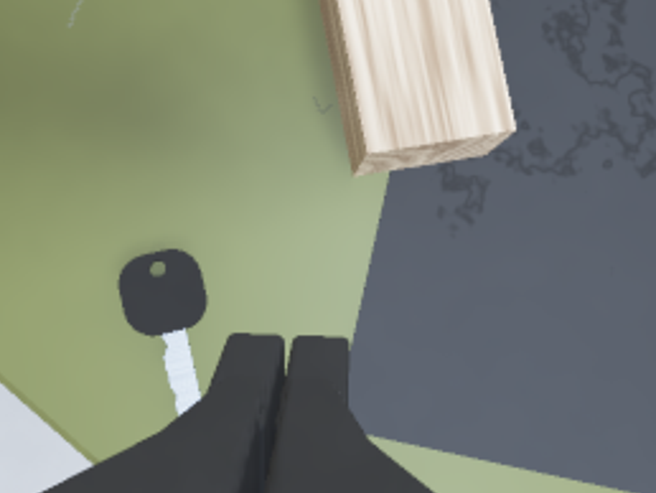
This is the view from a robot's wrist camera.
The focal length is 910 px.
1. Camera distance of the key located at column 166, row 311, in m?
0.227
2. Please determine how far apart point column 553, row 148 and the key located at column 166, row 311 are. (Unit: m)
0.111
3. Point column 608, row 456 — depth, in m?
0.236
